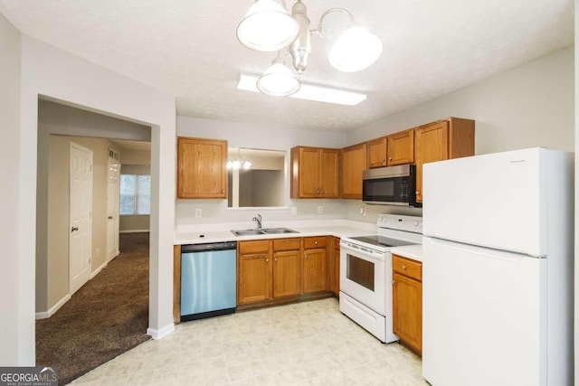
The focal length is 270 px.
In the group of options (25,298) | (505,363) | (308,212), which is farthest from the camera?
(308,212)

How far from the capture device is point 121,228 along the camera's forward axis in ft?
27.0

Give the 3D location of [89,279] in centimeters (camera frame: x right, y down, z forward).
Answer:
(-313, 136, 418)

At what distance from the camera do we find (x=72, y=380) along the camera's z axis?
2020 millimetres

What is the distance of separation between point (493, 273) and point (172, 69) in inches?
106

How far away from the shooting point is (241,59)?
6.67ft

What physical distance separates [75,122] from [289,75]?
2.61 meters

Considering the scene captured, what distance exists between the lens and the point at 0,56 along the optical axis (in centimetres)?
153

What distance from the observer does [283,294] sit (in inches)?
133

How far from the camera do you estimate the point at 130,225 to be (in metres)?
8.33

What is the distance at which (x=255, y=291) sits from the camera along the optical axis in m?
3.26

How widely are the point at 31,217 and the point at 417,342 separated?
10.0 ft

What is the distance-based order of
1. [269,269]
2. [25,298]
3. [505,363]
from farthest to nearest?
[269,269]
[25,298]
[505,363]

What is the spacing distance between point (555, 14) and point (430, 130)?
3.63ft

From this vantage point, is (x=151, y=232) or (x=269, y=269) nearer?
(x=151, y=232)

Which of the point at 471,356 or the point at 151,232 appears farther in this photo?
the point at 151,232

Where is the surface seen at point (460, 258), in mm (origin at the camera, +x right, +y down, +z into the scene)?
(1112, 428, 1736)

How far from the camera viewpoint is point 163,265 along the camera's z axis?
2.72 metres

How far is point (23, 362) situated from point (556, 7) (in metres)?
3.85

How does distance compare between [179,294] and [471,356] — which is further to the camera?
[179,294]

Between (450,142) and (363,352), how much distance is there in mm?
2033

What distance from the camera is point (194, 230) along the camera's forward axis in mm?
3605

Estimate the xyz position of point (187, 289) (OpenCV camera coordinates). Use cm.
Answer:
(-112, 107, 295)
